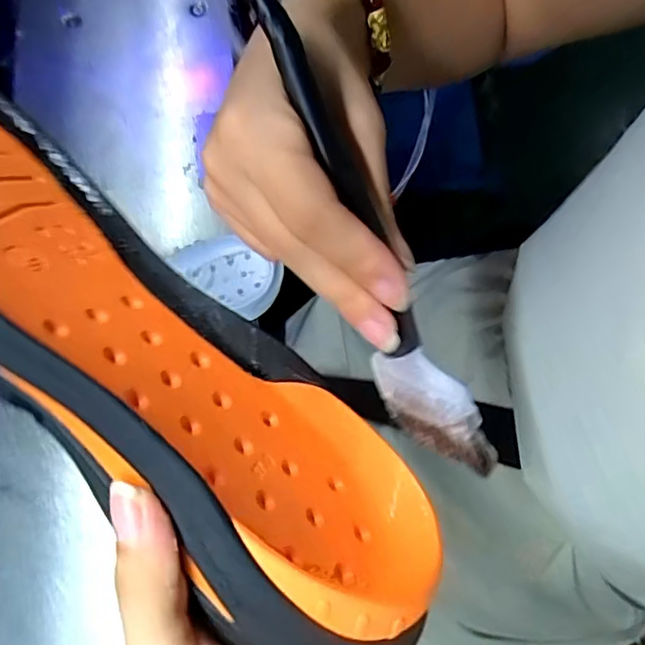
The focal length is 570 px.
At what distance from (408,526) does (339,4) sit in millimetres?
207

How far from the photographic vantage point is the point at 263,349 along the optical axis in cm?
23.8

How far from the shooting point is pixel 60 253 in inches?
8.95

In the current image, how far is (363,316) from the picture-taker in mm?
194

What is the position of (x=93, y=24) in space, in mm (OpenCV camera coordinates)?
(-249, -323, 619)

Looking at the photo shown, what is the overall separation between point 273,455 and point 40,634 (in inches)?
13.73

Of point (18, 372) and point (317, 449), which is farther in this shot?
point (317, 449)

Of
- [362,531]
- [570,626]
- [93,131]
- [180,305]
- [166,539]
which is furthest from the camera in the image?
[93,131]

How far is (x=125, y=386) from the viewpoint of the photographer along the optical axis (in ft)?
0.622

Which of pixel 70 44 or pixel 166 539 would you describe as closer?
pixel 166 539

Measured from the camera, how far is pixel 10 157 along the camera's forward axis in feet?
0.817

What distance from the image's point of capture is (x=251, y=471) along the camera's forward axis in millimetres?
203

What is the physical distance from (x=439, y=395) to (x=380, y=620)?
78 millimetres

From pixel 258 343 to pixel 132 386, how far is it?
6.2cm

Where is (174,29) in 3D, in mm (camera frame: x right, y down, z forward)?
(-158, -313, 611)

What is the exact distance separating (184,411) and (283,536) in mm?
55

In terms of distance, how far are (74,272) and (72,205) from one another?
0.165ft

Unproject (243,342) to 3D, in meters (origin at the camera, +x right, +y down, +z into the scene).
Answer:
(-0.033, 0.008, 0.238)

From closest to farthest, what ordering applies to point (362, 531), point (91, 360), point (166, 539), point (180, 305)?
point (166, 539)
point (91, 360)
point (362, 531)
point (180, 305)

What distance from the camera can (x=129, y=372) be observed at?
0.197m

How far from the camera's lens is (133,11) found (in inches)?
24.87

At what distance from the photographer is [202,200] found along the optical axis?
558 millimetres
